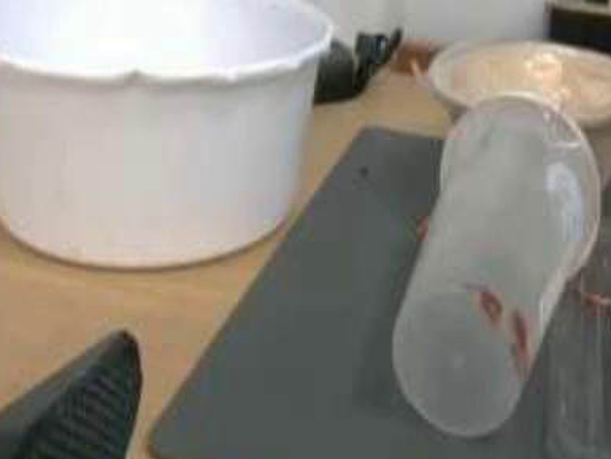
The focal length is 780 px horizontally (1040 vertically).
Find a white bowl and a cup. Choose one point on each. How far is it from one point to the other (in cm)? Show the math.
White bowl: at (138, 100), depth ≈ 38.5 cm
Cup: at (514, 219), depth ≈ 35.1 cm
Gap in the image plane ≈ 18.6 cm
Depth gap = 38.5 − 35.1 = 3.4 cm
Straight-line distance = √(gap in the image plane² + depth gap²) = √(18.6² + 3.4²) = 18.9 cm
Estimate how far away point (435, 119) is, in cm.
71.3
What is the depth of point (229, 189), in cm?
43.7
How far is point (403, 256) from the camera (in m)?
0.48
